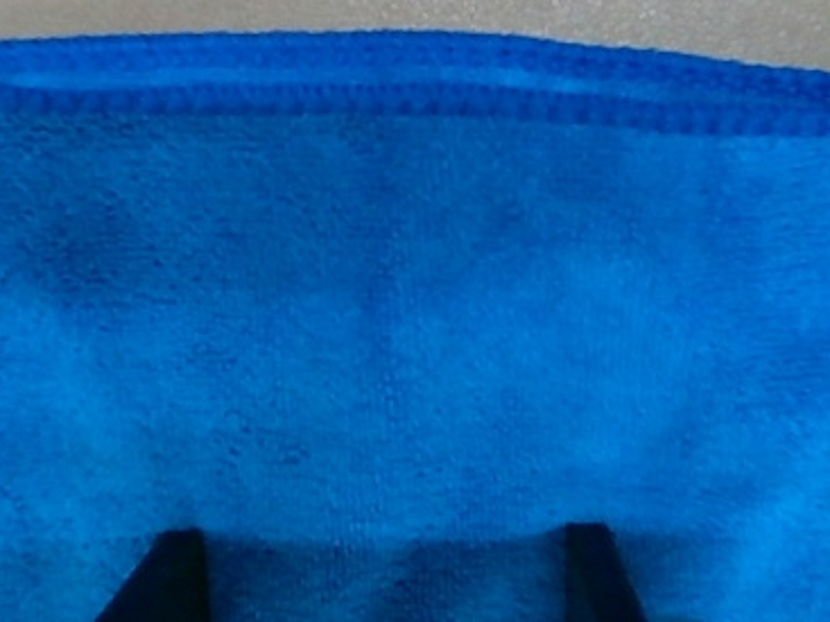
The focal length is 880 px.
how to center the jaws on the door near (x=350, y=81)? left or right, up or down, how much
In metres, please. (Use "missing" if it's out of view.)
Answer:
missing
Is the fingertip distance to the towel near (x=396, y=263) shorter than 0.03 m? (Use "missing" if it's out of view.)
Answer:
No.
